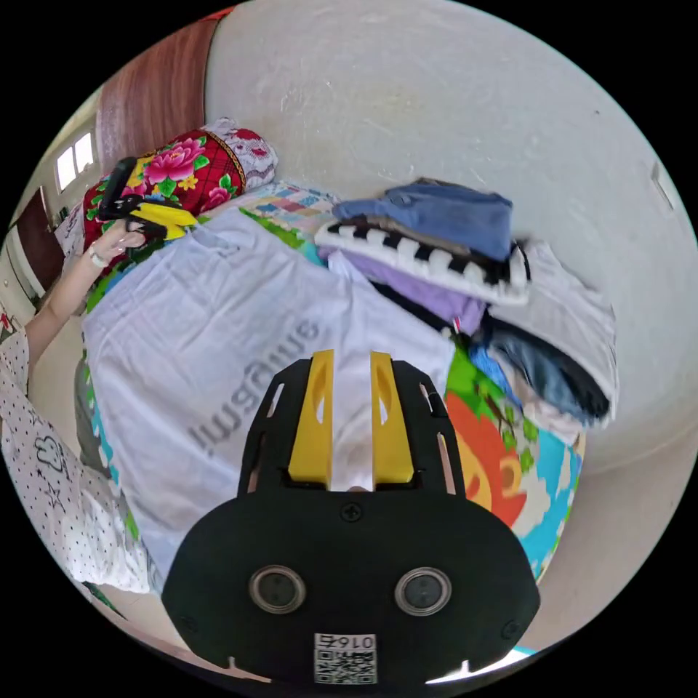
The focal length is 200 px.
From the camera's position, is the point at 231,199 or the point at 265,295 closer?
the point at 265,295

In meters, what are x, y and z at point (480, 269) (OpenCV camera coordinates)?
(0.186, -0.124, 0.247)

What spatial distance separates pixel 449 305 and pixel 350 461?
25.6cm

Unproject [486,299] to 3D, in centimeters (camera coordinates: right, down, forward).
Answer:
(20.0, -8.2, 25.9)

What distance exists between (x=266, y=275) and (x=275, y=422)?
33.9cm

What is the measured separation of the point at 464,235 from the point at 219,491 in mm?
466

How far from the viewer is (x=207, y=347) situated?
26.0cm

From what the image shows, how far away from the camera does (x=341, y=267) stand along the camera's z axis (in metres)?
0.33

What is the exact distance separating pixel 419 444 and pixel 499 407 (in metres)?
0.31

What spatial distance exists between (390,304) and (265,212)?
0.51 metres

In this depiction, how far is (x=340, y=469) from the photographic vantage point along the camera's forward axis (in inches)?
8.21

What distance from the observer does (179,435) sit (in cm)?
19.5

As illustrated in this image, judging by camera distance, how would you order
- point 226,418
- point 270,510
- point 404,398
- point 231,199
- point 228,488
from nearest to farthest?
point 270,510
point 404,398
point 228,488
point 226,418
point 231,199

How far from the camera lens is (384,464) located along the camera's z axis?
0.204 feet

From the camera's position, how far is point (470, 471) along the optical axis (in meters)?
0.22

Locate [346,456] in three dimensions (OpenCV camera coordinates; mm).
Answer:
(-6, 115, 217)

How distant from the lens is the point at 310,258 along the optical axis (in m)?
0.39

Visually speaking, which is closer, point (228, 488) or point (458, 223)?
point (228, 488)

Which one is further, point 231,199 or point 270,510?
point 231,199

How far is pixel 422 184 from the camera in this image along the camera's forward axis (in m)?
0.36

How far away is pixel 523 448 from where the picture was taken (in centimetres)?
24.4

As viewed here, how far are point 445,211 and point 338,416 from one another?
35.8 cm

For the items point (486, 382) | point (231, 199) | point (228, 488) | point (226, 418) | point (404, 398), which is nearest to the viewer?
point (404, 398)
